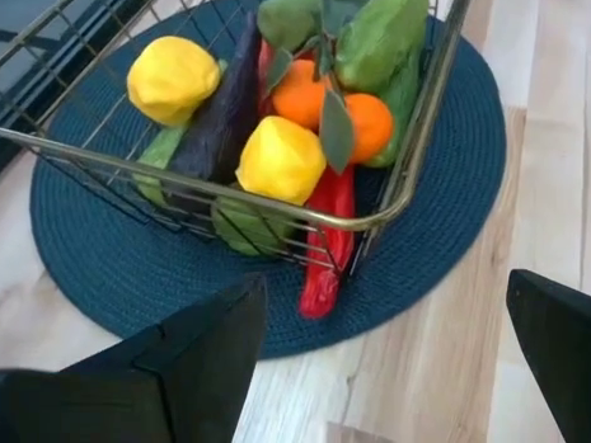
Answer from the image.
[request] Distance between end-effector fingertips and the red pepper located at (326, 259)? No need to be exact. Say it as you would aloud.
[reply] Five inches.
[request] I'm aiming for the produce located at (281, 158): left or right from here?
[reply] Left.
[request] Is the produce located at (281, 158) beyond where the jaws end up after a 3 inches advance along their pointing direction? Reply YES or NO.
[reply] YES.
